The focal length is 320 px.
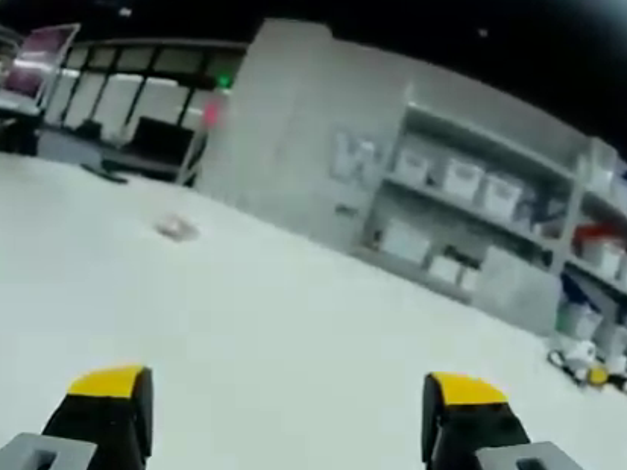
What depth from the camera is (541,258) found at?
8.104 feet

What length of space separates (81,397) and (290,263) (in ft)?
2.085

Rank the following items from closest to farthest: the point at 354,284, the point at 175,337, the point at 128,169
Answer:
the point at 175,337
the point at 354,284
the point at 128,169

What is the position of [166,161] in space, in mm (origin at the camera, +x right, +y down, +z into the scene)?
(-1437, -727, 2877)

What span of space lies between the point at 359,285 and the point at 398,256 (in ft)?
5.847

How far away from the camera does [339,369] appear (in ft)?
0.997

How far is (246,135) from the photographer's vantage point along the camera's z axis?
9.878 ft

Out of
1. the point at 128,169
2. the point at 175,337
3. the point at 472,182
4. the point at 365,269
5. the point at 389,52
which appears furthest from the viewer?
the point at 389,52

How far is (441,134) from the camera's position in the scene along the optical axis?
7.885 ft

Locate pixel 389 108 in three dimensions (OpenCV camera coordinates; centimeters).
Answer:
(73.3, -117.7, 280.8)

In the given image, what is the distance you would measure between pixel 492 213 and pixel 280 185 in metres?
1.882

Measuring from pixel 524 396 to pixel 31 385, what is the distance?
22.00 inches

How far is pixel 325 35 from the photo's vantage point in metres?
2.856

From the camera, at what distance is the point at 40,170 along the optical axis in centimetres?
55.1

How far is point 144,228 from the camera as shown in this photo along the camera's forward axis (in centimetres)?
50.0

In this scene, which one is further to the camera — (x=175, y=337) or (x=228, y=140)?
(x=228, y=140)

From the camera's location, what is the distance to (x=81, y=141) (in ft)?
6.657

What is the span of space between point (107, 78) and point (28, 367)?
555.4cm

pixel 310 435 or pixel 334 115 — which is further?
pixel 334 115

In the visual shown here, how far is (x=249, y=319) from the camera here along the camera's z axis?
340 millimetres

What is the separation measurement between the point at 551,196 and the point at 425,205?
131.1cm

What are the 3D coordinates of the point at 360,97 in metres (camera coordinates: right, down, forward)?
(0.470, -1.298, 2.853)
